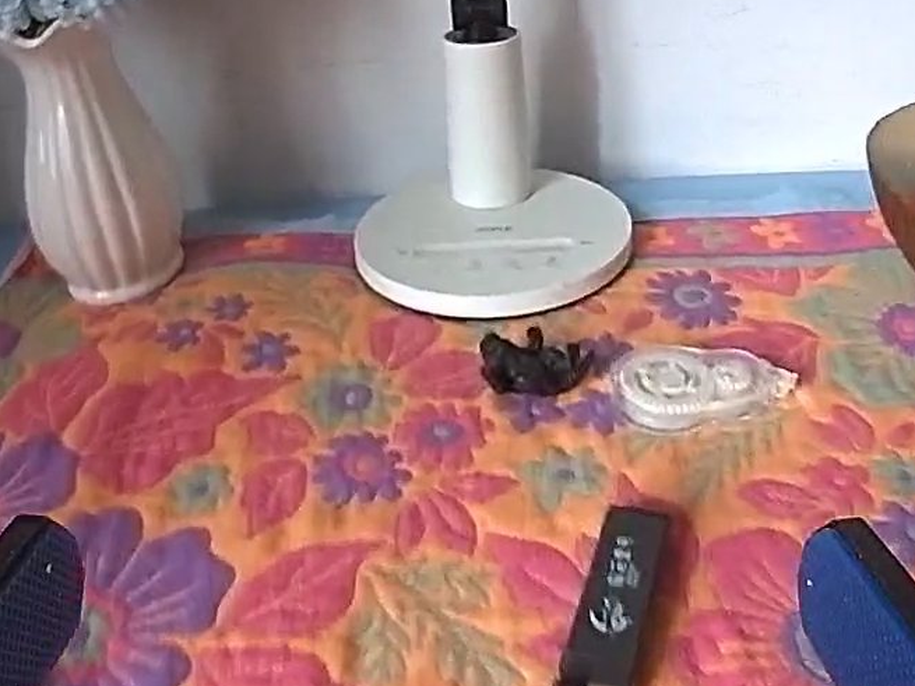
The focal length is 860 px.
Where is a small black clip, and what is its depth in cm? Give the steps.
Pixel: (530, 359)
Endpoints: (479, 361), (598, 361)
Apparent size = 598 - 479 = 119 px
Actual size ≈ 5.3 cm
Depth = focal length · actual size / apparent size = 860 · 5.3 / 119 = 38.3 cm
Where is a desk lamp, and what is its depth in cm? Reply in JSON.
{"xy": [495, 238], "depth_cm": 47.3}
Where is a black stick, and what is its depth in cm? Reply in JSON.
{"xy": [613, 608], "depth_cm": 25.2}
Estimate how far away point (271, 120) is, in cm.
58.5
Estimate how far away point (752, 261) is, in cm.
45.4
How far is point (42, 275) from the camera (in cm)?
51.0
